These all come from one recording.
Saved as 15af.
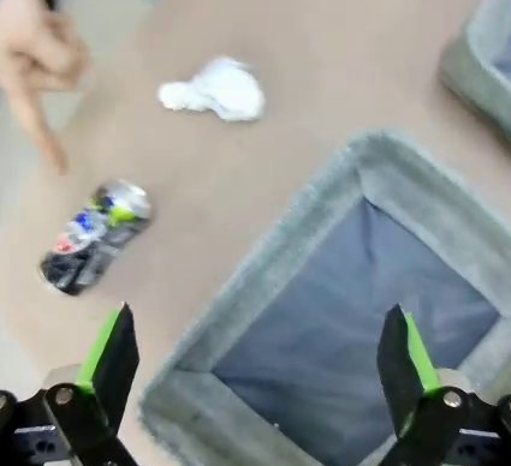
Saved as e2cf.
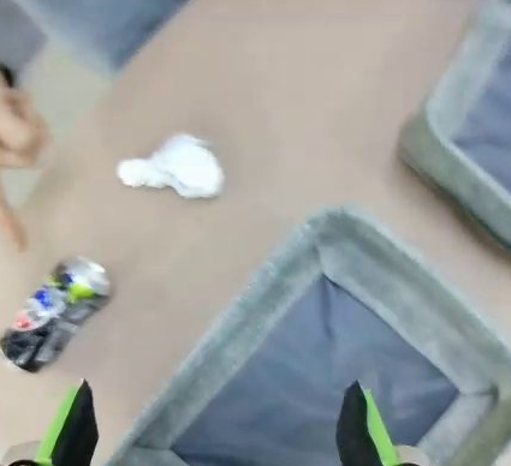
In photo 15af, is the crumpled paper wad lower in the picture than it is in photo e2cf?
No
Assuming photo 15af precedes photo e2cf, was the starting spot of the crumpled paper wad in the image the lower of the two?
No
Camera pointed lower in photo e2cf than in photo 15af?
No
